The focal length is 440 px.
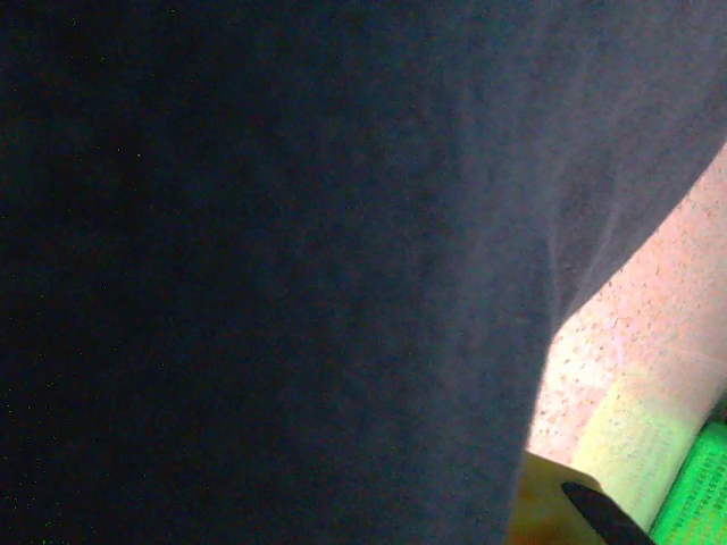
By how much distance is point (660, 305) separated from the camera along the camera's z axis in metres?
0.263

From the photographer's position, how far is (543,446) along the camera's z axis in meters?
0.211

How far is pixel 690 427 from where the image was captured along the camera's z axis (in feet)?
1.604

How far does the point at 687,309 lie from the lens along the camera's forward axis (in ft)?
1.018

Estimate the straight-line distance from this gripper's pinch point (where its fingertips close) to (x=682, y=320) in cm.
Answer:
31.1

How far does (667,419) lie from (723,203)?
212mm

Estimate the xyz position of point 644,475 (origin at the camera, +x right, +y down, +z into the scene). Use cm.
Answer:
(26.0, 18.8, 40.5)

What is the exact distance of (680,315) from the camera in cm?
30.2

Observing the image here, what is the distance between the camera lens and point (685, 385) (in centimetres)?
39.6

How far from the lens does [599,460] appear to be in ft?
0.936

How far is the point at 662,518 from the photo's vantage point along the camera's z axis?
0.537 metres

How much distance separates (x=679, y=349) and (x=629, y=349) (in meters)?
0.123

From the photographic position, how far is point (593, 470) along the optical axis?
28.5cm

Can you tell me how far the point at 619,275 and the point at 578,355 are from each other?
0.137ft

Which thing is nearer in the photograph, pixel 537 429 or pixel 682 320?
pixel 537 429

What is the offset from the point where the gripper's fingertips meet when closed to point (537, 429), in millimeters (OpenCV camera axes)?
(78, 37, 106)

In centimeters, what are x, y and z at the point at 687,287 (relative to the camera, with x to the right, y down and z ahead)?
(21.7, 1.1, 29.2)

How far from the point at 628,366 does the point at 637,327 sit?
2.8 cm

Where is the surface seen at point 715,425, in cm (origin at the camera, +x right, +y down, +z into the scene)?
(43.9, 19.2, 54.7)

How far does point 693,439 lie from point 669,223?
1.507 feet

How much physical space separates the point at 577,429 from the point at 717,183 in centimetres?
16.7
